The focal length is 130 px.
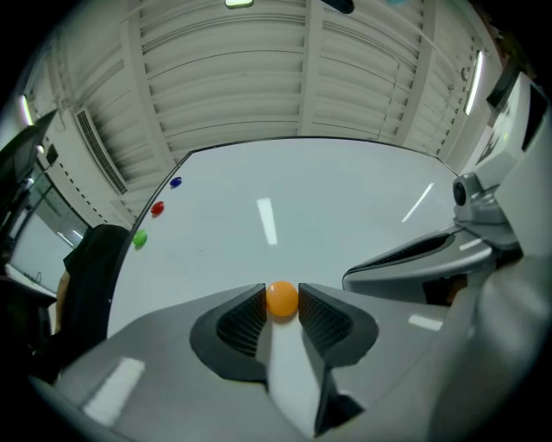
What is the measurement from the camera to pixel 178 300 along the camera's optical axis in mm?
108

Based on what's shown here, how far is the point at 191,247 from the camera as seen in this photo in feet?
0.453

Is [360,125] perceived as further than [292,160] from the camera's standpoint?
Yes

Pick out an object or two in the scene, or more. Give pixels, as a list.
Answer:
- orange magnet (283,299)

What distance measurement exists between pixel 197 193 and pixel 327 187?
205mm

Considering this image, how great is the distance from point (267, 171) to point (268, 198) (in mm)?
72

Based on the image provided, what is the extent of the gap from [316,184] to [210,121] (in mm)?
1571

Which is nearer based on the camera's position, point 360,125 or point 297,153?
point 297,153

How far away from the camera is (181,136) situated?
3.795ft

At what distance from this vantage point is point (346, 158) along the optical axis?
0.250m

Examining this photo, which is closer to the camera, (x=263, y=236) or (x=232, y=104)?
(x=263, y=236)

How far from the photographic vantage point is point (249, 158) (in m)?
0.257

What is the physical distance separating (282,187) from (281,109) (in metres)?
1.457

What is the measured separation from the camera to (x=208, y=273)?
0.408 ft

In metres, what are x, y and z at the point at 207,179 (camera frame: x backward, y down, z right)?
(-0.218, -0.076, -0.130)

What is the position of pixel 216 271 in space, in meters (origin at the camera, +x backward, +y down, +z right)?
(-0.125, 0.054, -0.065)

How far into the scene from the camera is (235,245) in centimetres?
13.9

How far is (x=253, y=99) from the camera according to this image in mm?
1020
